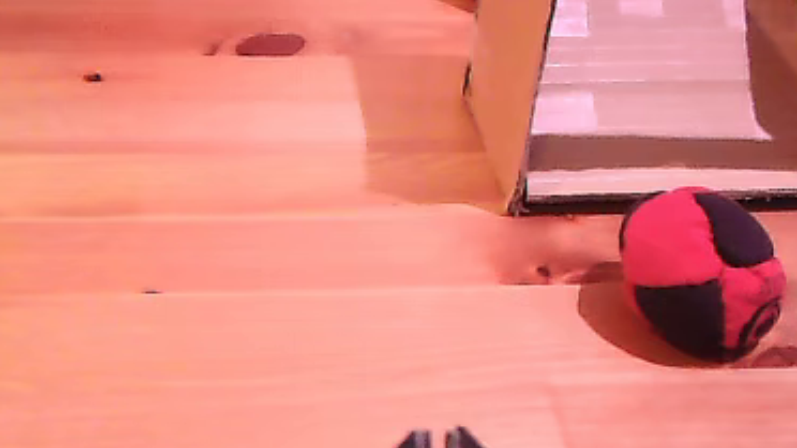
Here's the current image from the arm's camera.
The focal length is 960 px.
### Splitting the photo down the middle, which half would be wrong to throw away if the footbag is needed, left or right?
right

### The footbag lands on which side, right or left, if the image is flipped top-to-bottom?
right

